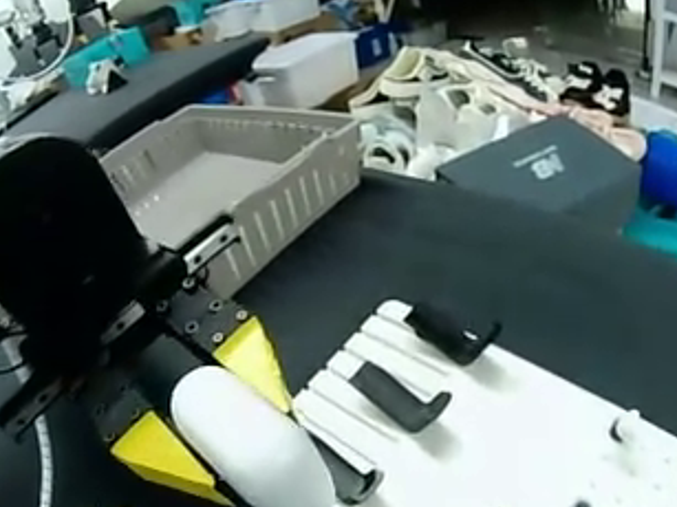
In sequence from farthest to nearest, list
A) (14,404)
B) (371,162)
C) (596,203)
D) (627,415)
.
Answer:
(371,162) > (596,203) > (627,415) > (14,404)

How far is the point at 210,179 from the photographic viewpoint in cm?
62.7

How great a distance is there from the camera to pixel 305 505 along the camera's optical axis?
0.352ft

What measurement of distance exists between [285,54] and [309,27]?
39.78 inches

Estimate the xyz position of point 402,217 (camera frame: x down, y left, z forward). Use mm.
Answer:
(-37, -63, 462)

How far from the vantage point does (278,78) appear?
1626 mm

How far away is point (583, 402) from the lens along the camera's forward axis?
260 mm

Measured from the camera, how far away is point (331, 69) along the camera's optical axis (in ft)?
5.71

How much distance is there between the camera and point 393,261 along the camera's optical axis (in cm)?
41.3

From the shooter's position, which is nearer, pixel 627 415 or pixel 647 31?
pixel 627 415

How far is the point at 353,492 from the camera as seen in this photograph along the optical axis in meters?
0.23

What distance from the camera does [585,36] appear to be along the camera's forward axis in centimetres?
323.0

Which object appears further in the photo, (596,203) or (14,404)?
(596,203)

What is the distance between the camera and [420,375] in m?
0.30

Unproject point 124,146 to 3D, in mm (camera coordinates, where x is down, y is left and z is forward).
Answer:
(-167, 304, 617)

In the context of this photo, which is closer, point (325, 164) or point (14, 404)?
point (14, 404)

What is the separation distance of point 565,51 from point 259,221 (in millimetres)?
3434

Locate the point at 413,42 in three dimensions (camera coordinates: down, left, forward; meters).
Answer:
(-1.643, -0.576, 3.301)

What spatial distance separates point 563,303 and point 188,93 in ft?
4.06

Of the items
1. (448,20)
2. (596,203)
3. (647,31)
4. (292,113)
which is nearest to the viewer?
(292,113)

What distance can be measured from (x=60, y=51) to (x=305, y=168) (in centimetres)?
180.6

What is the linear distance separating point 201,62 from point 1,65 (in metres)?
2.96

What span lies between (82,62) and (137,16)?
2.18 meters
